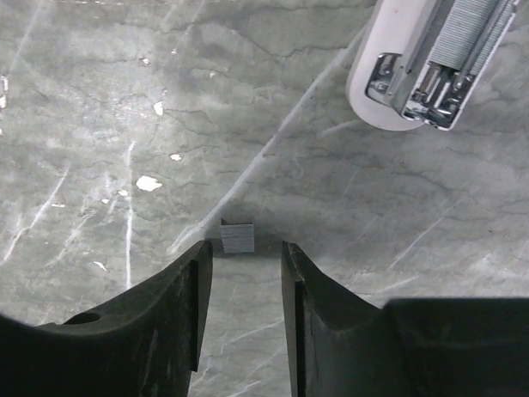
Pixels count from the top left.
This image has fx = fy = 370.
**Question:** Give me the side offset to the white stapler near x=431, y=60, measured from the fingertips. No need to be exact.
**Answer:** Estimate: 5 cm right.

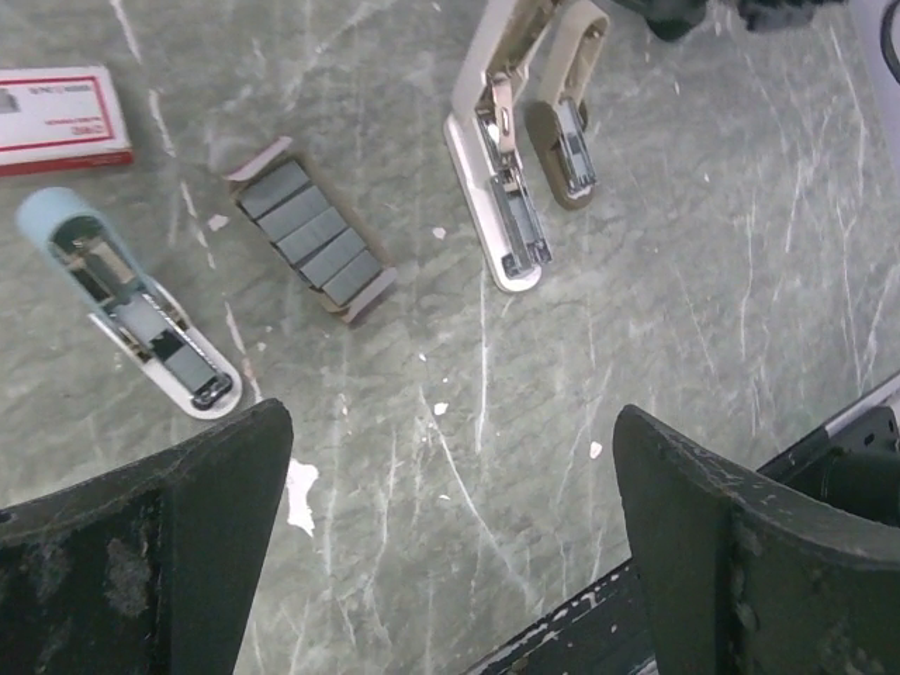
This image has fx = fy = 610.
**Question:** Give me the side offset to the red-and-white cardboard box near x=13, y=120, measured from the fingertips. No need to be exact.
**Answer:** Estimate: 17 cm left.

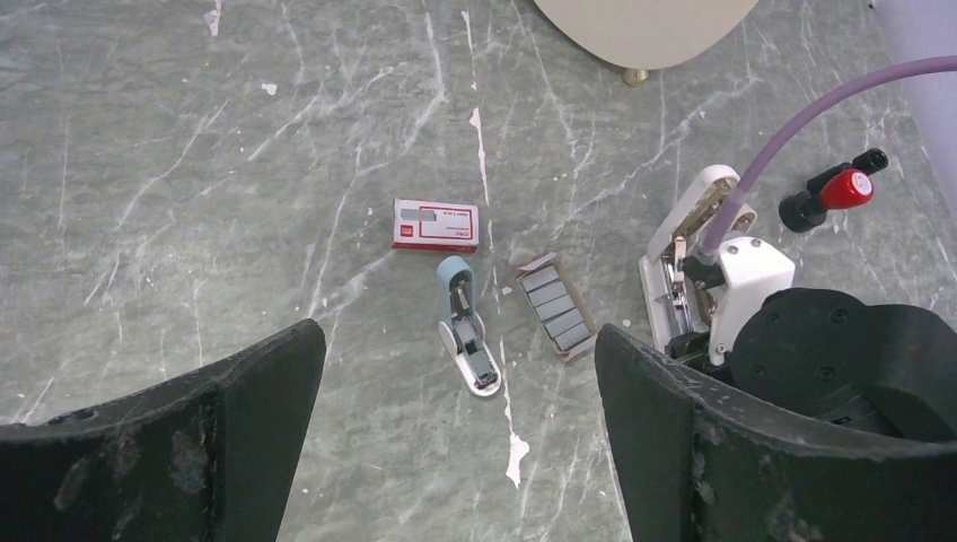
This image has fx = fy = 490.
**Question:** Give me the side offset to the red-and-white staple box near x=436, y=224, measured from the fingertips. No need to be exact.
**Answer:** Estimate: 3 cm left.

